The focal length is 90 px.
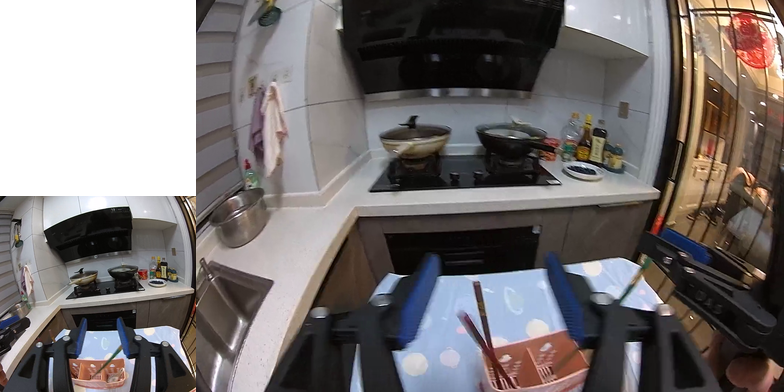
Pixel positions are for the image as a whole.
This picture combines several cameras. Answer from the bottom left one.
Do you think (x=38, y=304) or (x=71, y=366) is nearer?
(x=71, y=366)

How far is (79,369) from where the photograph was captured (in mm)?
235

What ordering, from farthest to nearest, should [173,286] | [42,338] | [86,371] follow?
[173,286] → [42,338] → [86,371]

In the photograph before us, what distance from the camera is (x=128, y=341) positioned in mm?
73

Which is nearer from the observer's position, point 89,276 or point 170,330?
point 170,330

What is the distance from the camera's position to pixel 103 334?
45.3cm

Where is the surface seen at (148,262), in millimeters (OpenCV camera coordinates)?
(677, -430, 1073)

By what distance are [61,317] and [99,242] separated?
908mm

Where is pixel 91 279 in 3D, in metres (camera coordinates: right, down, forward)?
(-0.069, -0.149, 0.951)

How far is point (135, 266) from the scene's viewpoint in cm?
89.4

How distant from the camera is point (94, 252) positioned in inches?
42.48

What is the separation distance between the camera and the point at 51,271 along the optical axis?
3.100ft

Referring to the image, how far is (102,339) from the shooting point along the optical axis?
1.409 feet

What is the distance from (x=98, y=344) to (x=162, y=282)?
0.82 m

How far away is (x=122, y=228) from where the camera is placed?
69.5 centimetres

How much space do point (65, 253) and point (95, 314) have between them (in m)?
0.85

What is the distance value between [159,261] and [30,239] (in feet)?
4.60
